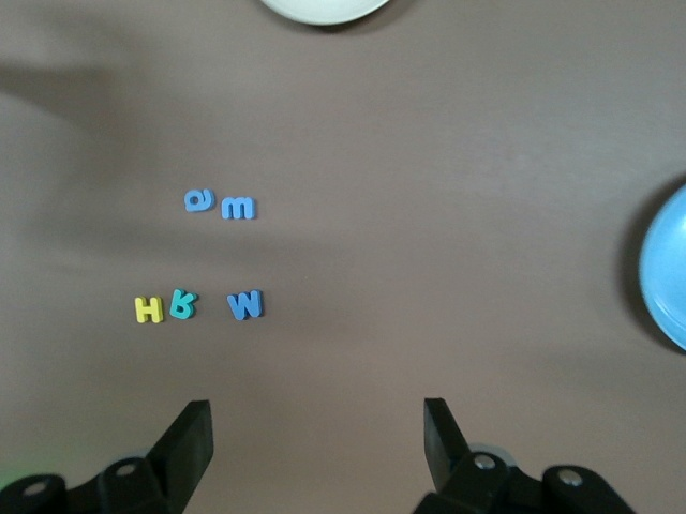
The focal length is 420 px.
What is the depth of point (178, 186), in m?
0.481
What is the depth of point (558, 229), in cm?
42.5
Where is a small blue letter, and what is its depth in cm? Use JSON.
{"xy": [243, 304], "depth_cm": 48.0}
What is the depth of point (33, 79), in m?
0.492
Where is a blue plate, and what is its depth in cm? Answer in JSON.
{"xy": [662, 252], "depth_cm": 40.3}
